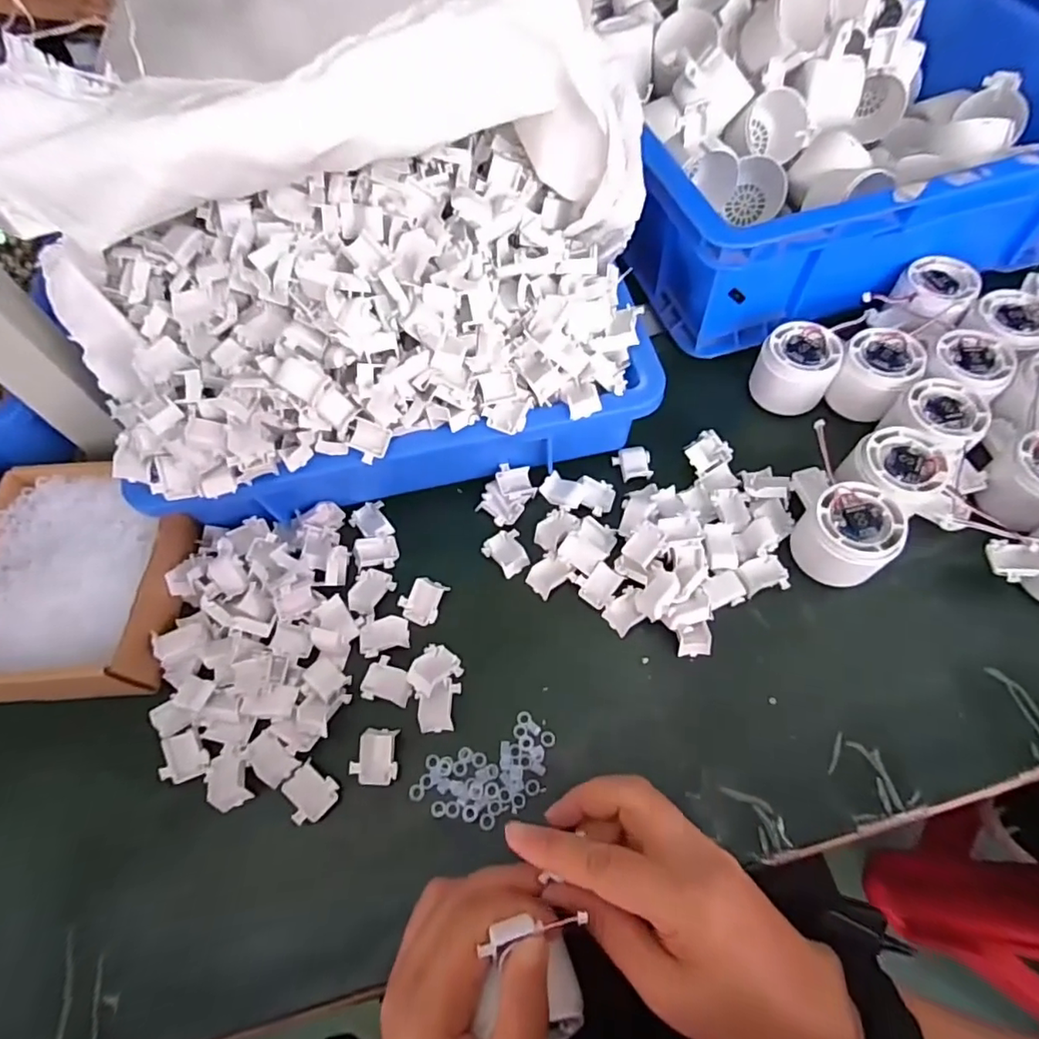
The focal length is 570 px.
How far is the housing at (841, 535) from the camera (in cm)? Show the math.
Edges: (886, 495), (806, 576)
Real span ≈ 7.7 cm
Apparent span = sqrt((886 - 806)^2 + (576 - 495)^2) = 114 px
Depth = focal length * real span / apparent span = 570 * 7.7 / 114 = 38.5 cm
